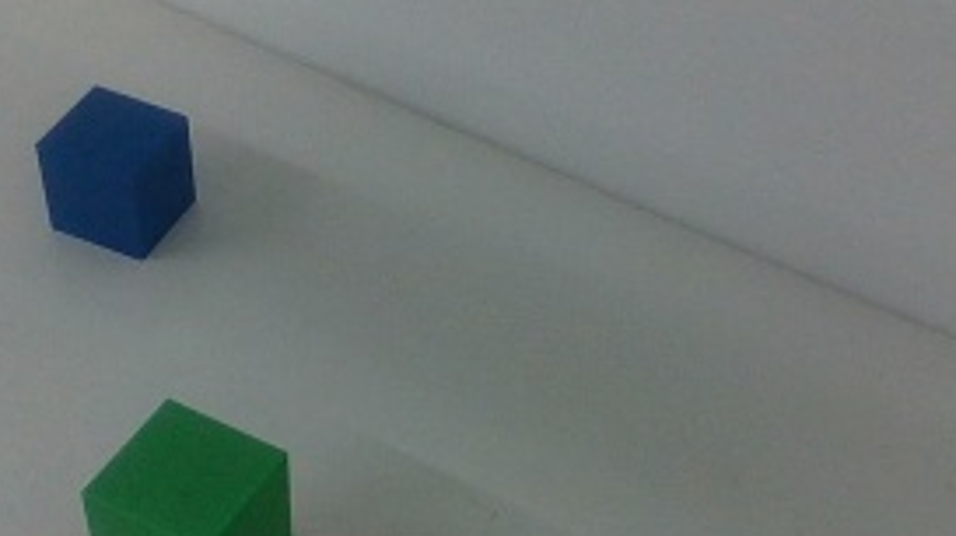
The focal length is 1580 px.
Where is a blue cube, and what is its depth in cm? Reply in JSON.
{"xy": [117, 145], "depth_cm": 71.0}
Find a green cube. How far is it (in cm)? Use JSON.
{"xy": [187, 502], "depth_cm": 52.1}
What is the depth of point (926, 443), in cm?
69.0
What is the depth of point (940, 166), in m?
0.681
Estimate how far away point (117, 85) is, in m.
0.818
